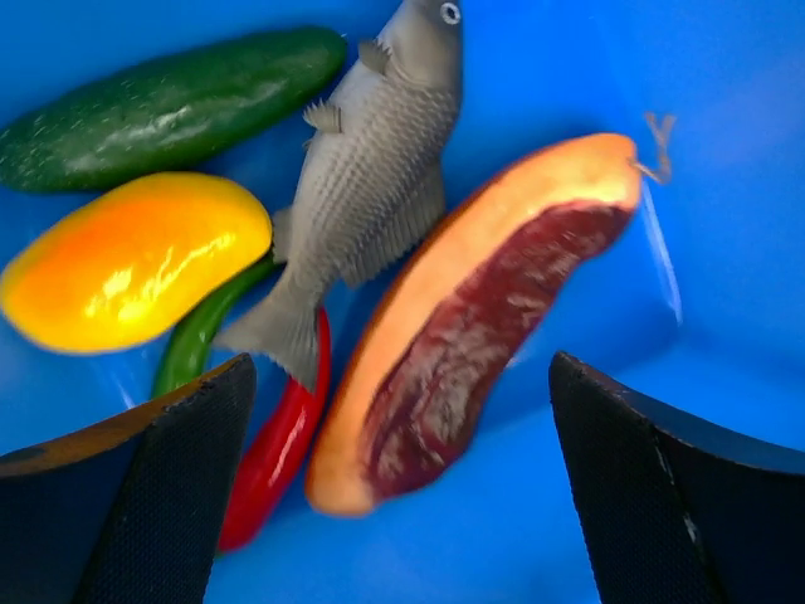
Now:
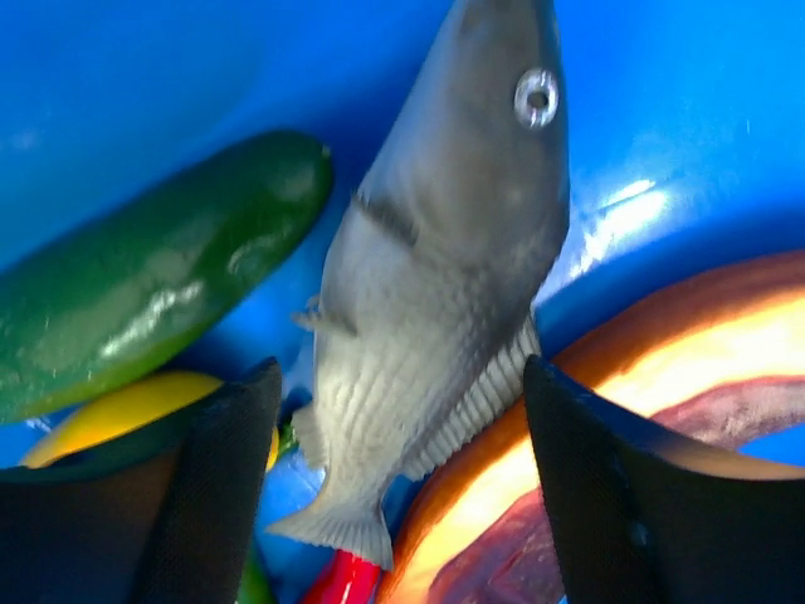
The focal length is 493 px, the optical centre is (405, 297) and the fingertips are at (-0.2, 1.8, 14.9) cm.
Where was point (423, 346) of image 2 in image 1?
[380, 144]
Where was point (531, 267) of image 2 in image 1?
[446, 105]
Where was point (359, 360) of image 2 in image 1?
[337, 153]
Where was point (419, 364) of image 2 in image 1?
[375, 158]
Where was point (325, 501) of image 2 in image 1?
[279, 292]
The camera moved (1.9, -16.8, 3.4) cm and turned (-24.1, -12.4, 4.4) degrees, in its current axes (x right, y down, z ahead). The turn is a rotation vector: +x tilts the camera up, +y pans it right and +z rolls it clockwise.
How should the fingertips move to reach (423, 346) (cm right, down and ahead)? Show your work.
Same point in image 1: (380, 144)
Lens distortion: small
Without the rotation = (380, 144) rotated by (24.1, 12.4, -4.4) degrees = (472, -142)
Parallax in y = -142 − 346 = -488 px
Pixels from centre = -142 − 297 = -439 px
Depth = (focal length × move down − pixels from centre × move ahead) ÷ parallax = (493 × (-16.8) − (-439) × 3.4) ÷ (-488) = (-8282.4 − (-1492.6)) ÷ (-488) = -6789.8 ÷ (-488) = 13.9 cm
Right of the camera = (x − centre x) × depth ÷ focal length = (423 − 405) × 13.9 ÷ 493 = 0.5 cm
Down from the camera = (y − centre y) × depth ÷ focal length = (346 − 297) × 13.9 ÷ 493 = 1.4 cm
From the fingertips = (right, down, depth) − fingertips = (0.5, 1.4, 13.9) − (-0.2, 1.8, 14.9) = (0.7, -0.4, -1.0) cm
Between the fingers? maybe
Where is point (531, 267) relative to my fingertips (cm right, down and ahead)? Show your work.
Same point in image 1: (446, 105)
Lens distortion: small
Without the rotation = (446, 105) rotated by (24.1, 12.4, -4.4) degrees = (561, -232)
Parallax in y = -232 − 267 = -499 px
Pixels from centre = -232 − 297 = -529 px
Depth = (focal length × move down − pixels from centre × move ahead) ÷ parallax = (493 × (-16.8) − (-529) × 3.4) ÷ (-499) = (-8282.4 − (-1798.6)) ÷ (-499) = -6483.8 ÷ (-499) = 13.0 cm
Right of the camera = (x − centre x) × depth ÷ focal length = (531 − 405) × 13.0 ÷ 493 = 3.3 cm
Down from the camera = (y − centre y) × depth ÷ focal length = (267 − 297) × 13.0 ÷ 493 = -0.8 cm
From the fingertips = (right, down, depth) − fingertips = (3.3, -0.8, 13.0) − (-0.2, 1.8, 14.9) = (3.5, -2.6, -1.9) cm
Between the fingers? no
